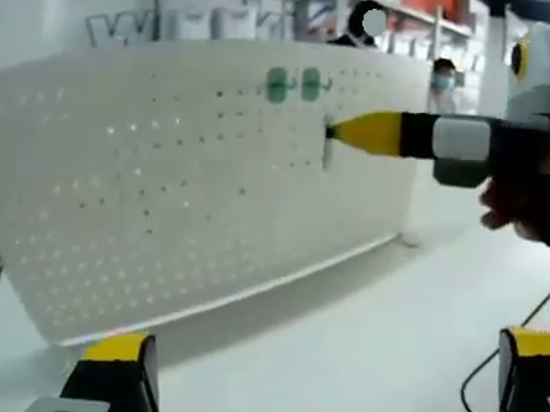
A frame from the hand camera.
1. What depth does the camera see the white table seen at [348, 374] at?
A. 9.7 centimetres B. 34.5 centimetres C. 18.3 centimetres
B.
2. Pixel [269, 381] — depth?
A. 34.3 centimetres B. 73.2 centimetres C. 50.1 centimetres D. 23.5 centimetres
A.
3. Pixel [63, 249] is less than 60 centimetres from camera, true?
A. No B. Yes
B.
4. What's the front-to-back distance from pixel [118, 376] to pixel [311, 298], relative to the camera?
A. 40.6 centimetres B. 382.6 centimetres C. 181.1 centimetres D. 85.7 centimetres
A.
